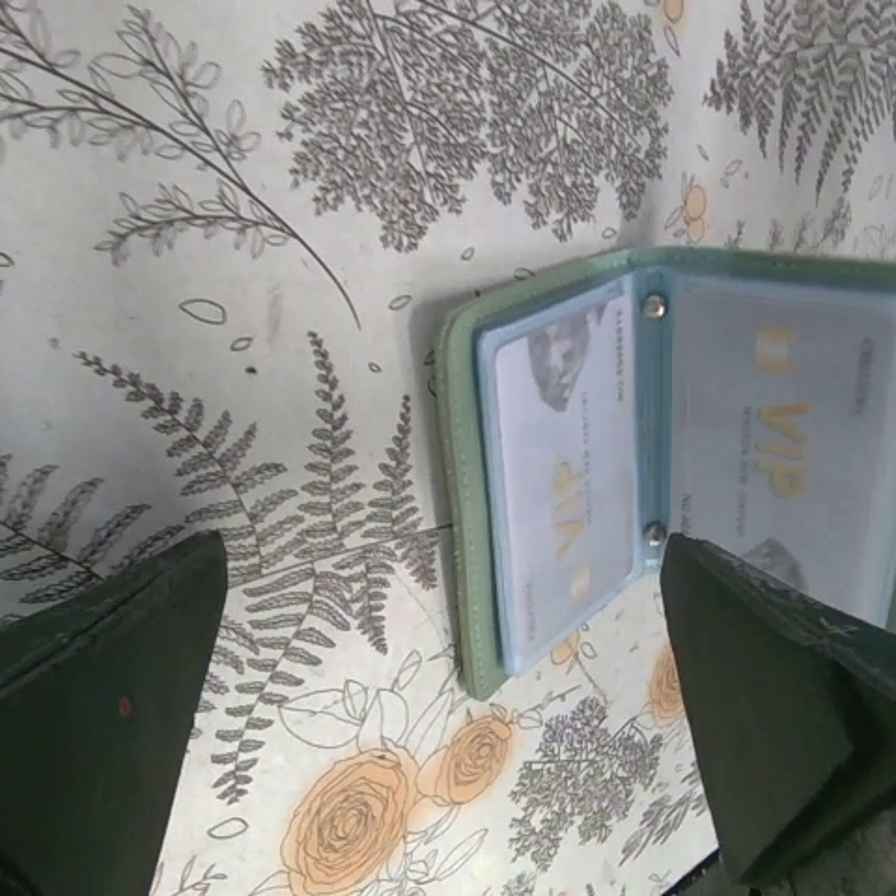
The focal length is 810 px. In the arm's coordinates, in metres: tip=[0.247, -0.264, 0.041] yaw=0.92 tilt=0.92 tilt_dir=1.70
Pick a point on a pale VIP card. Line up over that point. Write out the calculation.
Pale VIP card: at (562, 372)
Where the gripper would land: (346, 514)
Error right in the picture ≈ 0.056 m
Error up in the picture ≈ 0.027 m
Picture right, in the arm's axes = (cos(yaw), sin(yaw)) = (cos(0.92), sin(0.92)) = (0.606, 0.796)
Picture up, in the arm's axes = (-sin(yaw), cos(yaw)) = (-0.796, 0.606)
Move = error right × picture right + error up × picture up = 0.056 × (0.606, 0.796) + 0.027 × (-0.796, 0.606) = (0.012, 0.061) m
Goal = tip + move = (0.247, -0.264) + (0.012, 0.061) = (0.259, -0.203) m
Length of the move = √(0.012² + 0.061²) = 0.062 m
Lined up to begin with (within 0.02 m)? 0.062 ≥ 0.02, so no
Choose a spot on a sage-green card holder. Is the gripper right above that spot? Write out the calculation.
Sage-green card holder: at (710, 392)
Where the gripper would land: (346, 514)
Error right in the picture ≈ 0.095 m
Error up in the picture ≈ 0.018 m
Picture right, in the arm's axes = (cos(yaw), sin(yaw)) = (cos(0.92), sin(0.92)) = (0.606, 0.796)
Picture up, in the arm's axes = (-sin(yaw), cos(yaw)) = (-0.796, 0.606)
Move = error right × picture right + error up × picture up = 0.095 × (0.606, 0.796) + 0.018 × (-0.796, 0.606) = (0.043, 0.087) m
Goal = tip + move = (0.247, -0.264) + (0.043, 0.087) = (0.290, -0.177) m
Length of the move = √(0.043² + 0.087²) = 0.097 m
Lined up (within 0.02 m)? 0.097 ≥ 0.02, so no
